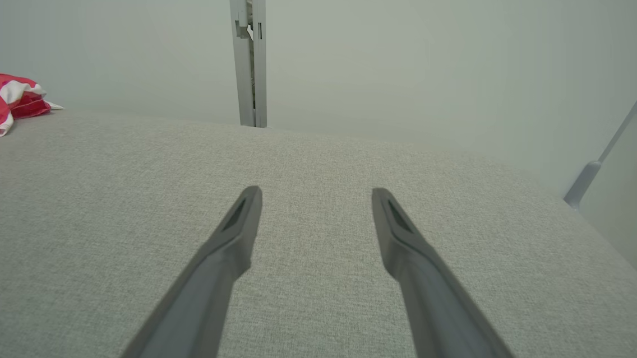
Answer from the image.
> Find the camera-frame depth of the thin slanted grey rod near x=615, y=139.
76.1 cm
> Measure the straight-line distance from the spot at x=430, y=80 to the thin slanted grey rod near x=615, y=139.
56.8 cm
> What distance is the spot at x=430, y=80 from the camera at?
69.3 cm
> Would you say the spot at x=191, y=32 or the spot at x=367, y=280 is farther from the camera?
the spot at x=191, y=32
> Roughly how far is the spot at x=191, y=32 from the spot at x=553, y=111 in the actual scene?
94.5 cm
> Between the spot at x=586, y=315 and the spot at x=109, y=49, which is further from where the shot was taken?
the spot at x=109, y=49
